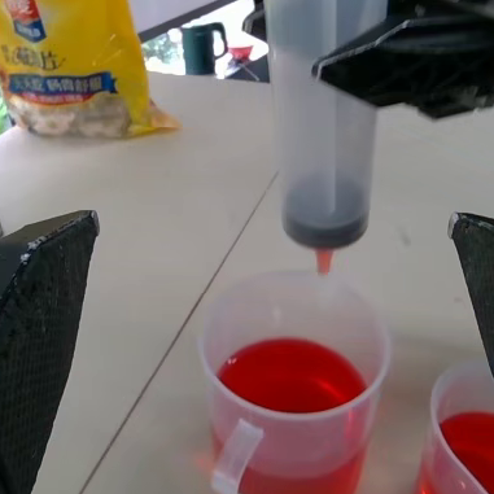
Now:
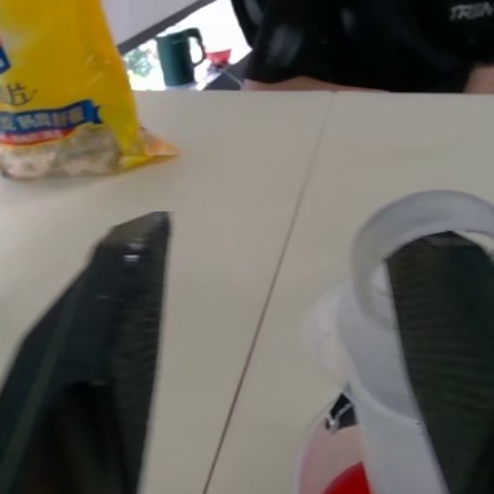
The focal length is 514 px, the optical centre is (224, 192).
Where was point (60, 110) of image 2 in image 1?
[82, 78]
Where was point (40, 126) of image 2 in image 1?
[65, 90]
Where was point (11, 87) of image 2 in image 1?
[44, 54]
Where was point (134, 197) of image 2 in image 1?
[137, 159]
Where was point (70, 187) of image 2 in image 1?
[85, 146]
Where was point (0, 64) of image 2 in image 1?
[37, 34]
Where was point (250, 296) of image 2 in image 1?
[220, 241]
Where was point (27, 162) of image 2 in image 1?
[51, 121]
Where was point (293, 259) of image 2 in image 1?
[260, 218]
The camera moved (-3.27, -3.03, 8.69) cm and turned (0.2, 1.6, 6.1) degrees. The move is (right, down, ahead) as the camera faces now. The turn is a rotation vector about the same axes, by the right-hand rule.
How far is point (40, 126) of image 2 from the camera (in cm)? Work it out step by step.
Same point in image 1: (65, 90)
Lens distortion: small
Without the rotation = (65, 90) rotated by (-0.2, -1.6, -6.1) degrees = (39, 109)
Disparity in y = 109 − 126 = -17 px
Pixels from centre = 109 − 192 = -83 px
Depth = (focal length × move down − pixels from centre × move ahead) / disparity = (514 × (-3.03) − (-83) × 8.69) / (-17) = (-1557.42 − (-721.27)) / (-17) = -836.15 / (-17) = 49.2 cm
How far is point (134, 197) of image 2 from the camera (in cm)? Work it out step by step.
Same point in image 1: (137, 159)
Lens distortion: small
Without the rotation = (137, 159) rotated by (-0.2, -1.6, -6.1) degrees = (119, 171)
Disparity in y = 171 − 197 = -26 px
Pixels from centre = 171 − 192 = -21 px
Depth = (focal length × move down − pixels from centre × move ahead) / disparity = (514 × (-3.03) − (-21) × 8.69) / (-26) = (-1557.42 − (-182.49)) / (-26) = -1374.93 / (-26) = 52.9 cm
